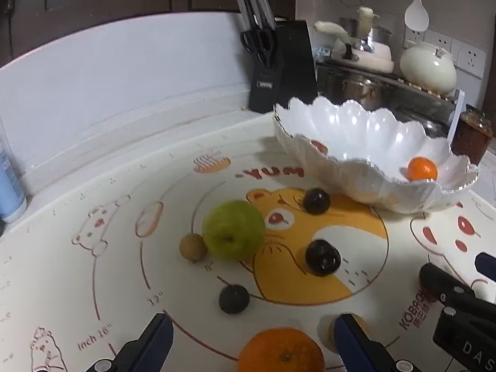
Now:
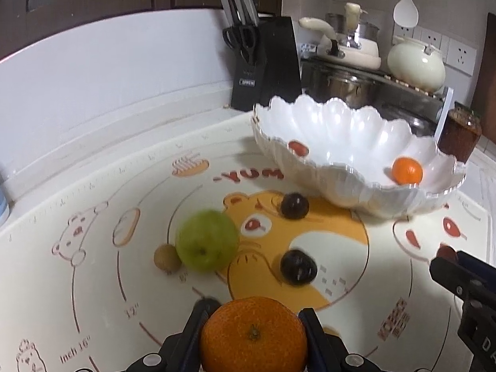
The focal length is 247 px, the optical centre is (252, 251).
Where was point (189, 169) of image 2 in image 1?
[211, 166]
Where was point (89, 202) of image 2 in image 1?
[110, 196]
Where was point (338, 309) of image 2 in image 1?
[361, 298]
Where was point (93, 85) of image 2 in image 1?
[113, 84]
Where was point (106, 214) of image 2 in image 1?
[128, 207]
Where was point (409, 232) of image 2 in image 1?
[425, 229]
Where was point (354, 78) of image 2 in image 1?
[368, 81]
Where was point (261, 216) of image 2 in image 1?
[284, 210]
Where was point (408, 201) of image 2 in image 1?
[424, 196]
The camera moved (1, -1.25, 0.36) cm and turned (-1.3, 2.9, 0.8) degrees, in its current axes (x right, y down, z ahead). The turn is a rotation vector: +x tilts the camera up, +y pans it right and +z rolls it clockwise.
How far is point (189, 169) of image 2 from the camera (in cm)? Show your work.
In image 1: (211, 166)
Lens distortion: too large to triangulate
Depth: about 30.4 cm
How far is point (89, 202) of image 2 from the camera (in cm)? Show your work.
In image 1: (110, 196)
Lens distortion: too large to triangulate
Depth: about 25.9 cm
